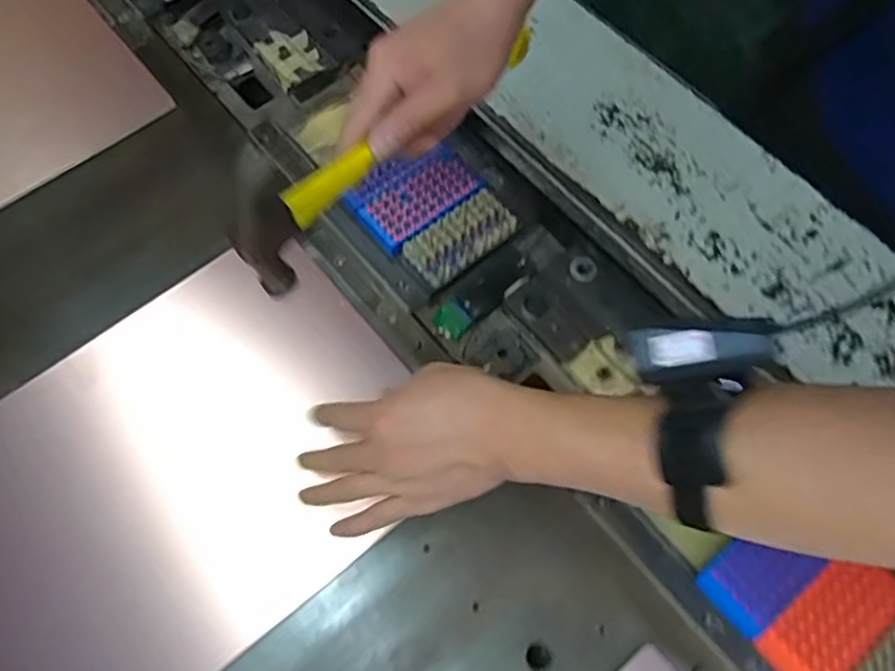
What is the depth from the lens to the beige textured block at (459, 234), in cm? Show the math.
Opposite edges: (414, 274), (506, 206)
Actual span across the line of sight ≈ 10.4 cm
Apparent span = √((506 - 414)² + (274 - 206)²) = 114 px
Focal length ≈ 630 px
Distance = focal length × actual span / apparent span = 630 × 10.4 / 114 = 57.5 cm
